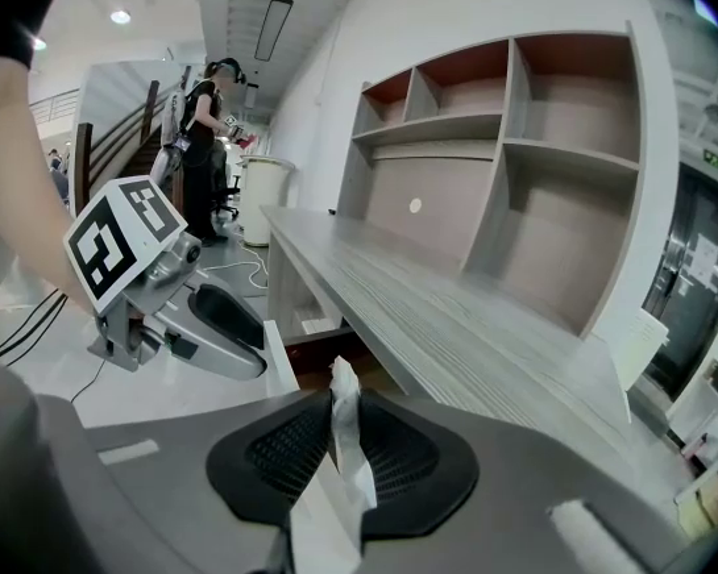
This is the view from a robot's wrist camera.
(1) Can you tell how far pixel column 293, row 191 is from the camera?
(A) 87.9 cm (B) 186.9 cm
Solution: B
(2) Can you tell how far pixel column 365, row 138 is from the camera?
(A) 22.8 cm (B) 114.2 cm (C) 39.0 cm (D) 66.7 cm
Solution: D
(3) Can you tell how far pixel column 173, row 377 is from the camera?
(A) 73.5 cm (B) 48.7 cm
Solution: B
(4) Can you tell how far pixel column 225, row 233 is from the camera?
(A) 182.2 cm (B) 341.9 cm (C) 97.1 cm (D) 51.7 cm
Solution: A
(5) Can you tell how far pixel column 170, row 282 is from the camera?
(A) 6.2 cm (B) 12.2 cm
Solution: B
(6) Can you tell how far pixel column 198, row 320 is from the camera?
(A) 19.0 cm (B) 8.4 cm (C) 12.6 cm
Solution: C
